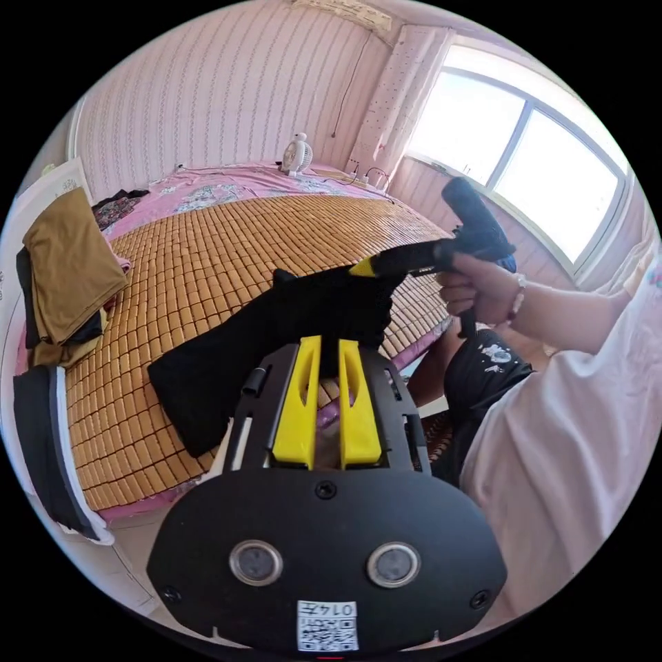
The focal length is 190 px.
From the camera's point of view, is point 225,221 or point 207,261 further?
point 225,221

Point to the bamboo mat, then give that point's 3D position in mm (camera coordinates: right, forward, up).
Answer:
(228, 248), at (-280, 448, 241)

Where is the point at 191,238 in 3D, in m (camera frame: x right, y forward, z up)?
(-0.418, 0.440, 0.293)

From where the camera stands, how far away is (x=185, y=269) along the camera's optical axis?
14.56 inches

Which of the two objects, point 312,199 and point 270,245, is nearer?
point 270,245

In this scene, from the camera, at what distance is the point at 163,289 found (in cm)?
32.4

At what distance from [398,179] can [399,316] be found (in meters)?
1.91

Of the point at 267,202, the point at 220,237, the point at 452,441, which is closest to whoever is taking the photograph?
the point at 452,441

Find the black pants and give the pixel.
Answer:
(275, 345)

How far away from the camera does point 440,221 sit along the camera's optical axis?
142.8cm

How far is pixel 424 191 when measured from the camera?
54.44 inches

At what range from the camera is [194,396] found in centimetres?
23.0

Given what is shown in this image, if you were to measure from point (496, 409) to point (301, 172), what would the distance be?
1.55 metres

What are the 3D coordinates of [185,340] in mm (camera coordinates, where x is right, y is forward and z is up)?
(-256, 281, -4)

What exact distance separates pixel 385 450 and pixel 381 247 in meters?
0.69

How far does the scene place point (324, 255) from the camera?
518 millimetres

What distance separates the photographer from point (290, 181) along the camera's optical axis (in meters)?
0.91

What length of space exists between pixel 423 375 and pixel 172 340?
0.68 m

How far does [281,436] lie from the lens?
6.6 cm
